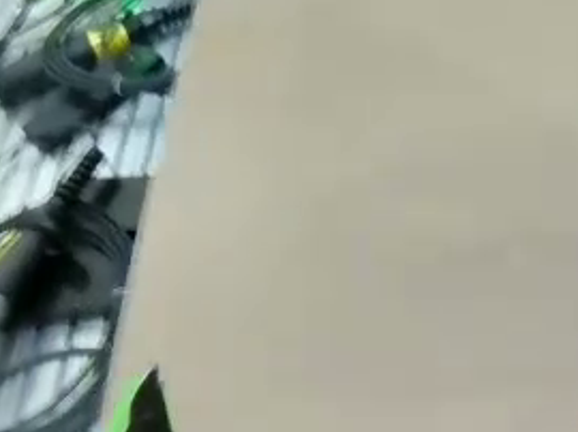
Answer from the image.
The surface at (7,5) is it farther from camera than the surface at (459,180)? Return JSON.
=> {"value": true}
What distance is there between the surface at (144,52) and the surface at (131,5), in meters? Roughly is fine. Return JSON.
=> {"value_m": 0.09}
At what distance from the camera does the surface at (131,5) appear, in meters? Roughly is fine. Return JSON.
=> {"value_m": 0.82}
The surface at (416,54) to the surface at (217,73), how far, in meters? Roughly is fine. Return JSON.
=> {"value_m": 0.12}
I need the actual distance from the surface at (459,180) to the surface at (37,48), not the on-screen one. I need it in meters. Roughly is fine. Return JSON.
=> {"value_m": 0.57}
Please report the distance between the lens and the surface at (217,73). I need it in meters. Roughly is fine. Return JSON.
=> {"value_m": 0.47}
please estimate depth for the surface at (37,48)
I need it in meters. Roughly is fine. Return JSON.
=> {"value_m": 0.78}
